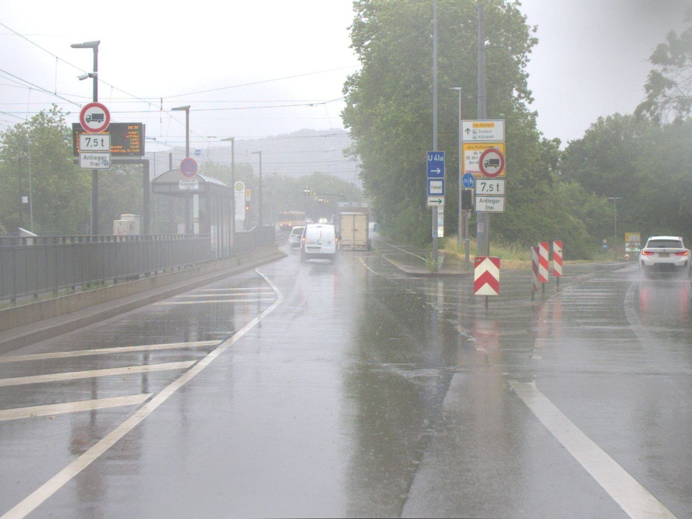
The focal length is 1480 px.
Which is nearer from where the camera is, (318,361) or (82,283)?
(82,283)

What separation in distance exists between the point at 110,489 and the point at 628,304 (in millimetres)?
10672

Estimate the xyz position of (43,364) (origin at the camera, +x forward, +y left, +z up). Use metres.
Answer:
(28.26, 5.75, -1.99)

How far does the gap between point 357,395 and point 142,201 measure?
5.65m

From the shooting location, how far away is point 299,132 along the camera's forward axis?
29.1 m

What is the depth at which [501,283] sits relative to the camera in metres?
29.4

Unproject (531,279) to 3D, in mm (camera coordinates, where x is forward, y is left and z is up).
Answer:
(29323, -3672, -400)

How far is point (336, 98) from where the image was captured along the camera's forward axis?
2910 centimetres

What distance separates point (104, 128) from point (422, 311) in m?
7.15

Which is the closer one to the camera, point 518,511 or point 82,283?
point 82,283

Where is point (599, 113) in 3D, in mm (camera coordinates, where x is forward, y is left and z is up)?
(28960, -4968, 2829)

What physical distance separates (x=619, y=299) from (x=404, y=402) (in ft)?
15.4

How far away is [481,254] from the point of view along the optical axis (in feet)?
96.3

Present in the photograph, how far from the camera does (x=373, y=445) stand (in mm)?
29164

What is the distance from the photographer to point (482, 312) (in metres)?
29.3

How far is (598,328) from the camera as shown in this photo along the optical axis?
28.8 metres

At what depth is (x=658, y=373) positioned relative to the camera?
94.5 ft

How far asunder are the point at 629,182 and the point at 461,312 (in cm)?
416

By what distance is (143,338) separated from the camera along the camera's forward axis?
93.6ft

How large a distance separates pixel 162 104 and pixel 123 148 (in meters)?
1.13
